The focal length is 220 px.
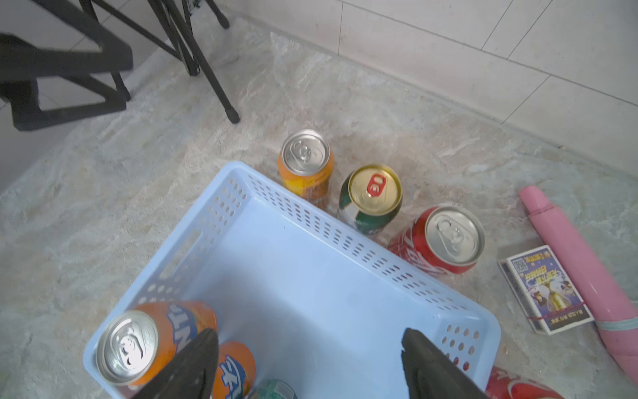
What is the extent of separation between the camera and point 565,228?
28.8 cm

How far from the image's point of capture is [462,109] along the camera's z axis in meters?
0.396

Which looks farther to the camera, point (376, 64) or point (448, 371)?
point (376, 64)

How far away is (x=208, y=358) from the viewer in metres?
0.084

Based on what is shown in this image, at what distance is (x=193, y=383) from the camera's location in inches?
2.91

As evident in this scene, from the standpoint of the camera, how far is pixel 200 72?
472mm

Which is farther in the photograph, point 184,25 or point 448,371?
point 184,25

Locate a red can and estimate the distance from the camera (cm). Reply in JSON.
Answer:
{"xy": [445, 242], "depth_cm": 21.2}

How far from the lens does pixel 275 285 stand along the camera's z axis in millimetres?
316

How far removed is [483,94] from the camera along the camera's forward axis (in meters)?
0.362

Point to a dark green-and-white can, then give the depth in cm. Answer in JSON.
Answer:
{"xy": [371, 200], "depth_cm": 23.0}

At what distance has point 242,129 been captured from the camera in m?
0.416

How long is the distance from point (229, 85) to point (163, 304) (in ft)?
1.304

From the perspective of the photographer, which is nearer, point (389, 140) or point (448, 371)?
point (448, 371)

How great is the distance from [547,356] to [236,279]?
403 millimetres

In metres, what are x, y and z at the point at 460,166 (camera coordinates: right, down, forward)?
(0.246, -0.068, 0.362)

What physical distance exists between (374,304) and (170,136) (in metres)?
0.446

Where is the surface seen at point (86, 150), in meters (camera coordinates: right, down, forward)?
(-0.420, -0.108, 0.423)

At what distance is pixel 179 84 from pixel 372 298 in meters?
0.528

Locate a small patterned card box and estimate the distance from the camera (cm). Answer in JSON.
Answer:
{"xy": [549, 290], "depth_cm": 27.6}
